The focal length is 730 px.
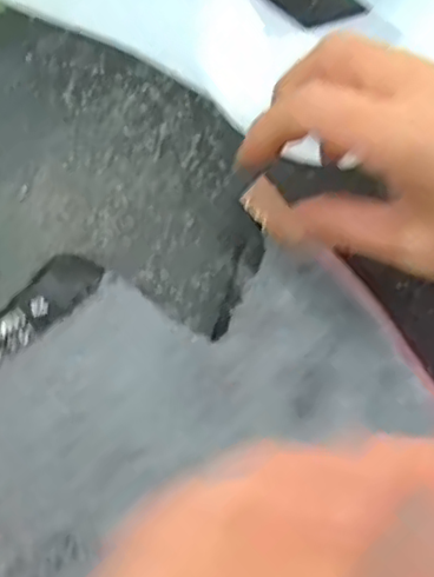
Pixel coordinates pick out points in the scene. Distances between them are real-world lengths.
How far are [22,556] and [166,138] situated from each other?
7.44 inches

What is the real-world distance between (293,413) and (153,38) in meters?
0.195

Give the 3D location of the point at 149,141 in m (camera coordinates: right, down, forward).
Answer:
(-0.031, -0.067, 0.328)

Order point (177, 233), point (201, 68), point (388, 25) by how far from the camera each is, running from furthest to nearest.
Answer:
point (388, 25) → point (201, 68) → point (177, 233)

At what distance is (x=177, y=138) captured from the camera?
33.2cm

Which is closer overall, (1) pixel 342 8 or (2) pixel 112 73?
(2) pixel 112 73

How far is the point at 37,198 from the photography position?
0.307m

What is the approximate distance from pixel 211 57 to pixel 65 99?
7.6 centimetres

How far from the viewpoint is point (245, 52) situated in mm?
358

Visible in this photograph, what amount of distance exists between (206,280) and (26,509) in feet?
0.387

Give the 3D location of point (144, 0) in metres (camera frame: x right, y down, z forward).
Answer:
(-0.036, -0.144, 0.357)

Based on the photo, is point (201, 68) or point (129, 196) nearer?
point (129, 196)

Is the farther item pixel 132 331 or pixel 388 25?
pixel 388 25

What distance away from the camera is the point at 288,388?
273mm

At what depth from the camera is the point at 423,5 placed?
1.302ft

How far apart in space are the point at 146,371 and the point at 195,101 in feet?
0.480

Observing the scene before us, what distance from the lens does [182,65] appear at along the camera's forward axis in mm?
349

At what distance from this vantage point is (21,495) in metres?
0.231

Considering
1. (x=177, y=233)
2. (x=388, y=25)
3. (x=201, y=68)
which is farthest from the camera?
(x=388, y=25)

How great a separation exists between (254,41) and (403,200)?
6.17 inches

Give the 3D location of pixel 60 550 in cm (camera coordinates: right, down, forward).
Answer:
(-5.0, 8.4, 23.1)

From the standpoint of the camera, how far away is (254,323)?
0.934 feet

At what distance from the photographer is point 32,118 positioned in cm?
32.3
